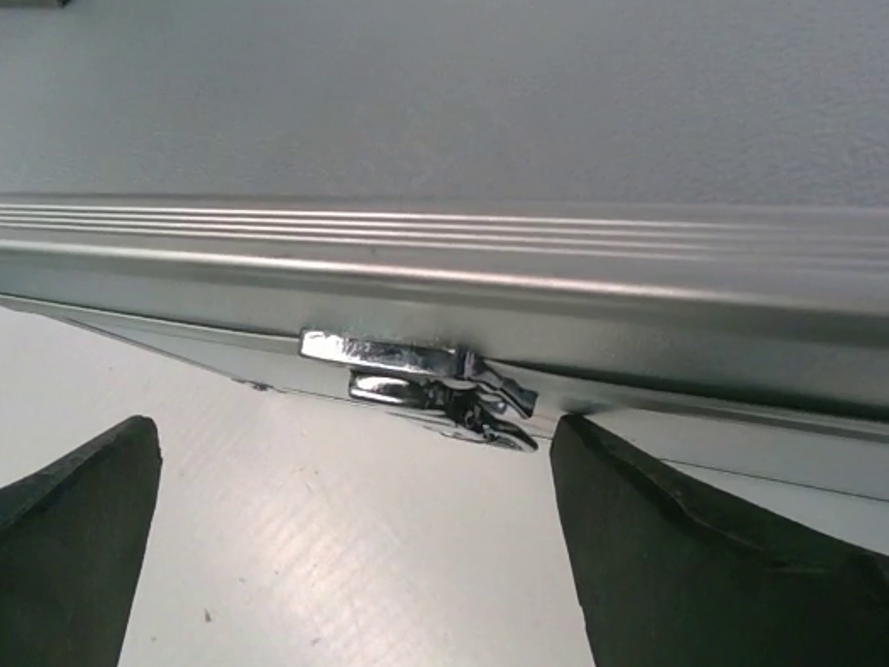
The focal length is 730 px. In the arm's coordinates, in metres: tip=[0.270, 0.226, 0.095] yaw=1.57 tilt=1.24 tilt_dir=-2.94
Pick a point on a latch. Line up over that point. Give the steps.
Latch: pixel (439, 388)
Spot straight below the gripper: (504, 475)
Gap right in the picture: about 0.029 m, after correcting for the viewing angle (in raw pixels, the point is left of the landing spot)
Gap up in the picture: about 0.001 m
Picture right, in the arm's axes = (cos(yaw), sin(yaw)) = (cos(1.57), sin(1.57)) = (0.001, 1.000)
Picture up, in the arm's axes = (-sin(yaw), cos(yaw)) = (-1.000, 0.001)
Move = gap right * picture right + gap up * picture up = 0.029 * (0.001, 1.000) + 0.001 * (-1.000, 0.001) = (-0.001, 0.029) m
New position = tip + move = (0.270, 0.226) + (-0.001, 0.029) = (0.269, 0.255) m
Distance to move = sqrt((-0.001)^2 + 0.029^2) = 0.029 m
Lined up already (within 0.02 m)? 0.029 >= 0.02, so no
